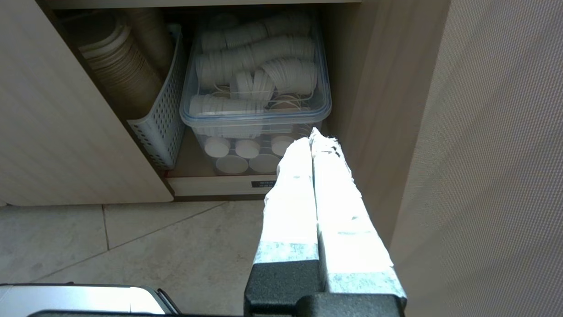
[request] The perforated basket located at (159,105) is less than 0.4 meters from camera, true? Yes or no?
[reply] No
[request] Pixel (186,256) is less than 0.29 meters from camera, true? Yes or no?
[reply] No
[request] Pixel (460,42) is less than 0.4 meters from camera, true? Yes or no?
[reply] Yes
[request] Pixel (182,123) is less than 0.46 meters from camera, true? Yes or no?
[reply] No
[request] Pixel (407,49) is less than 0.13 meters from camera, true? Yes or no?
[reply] No
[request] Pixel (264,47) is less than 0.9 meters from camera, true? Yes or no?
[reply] Yes
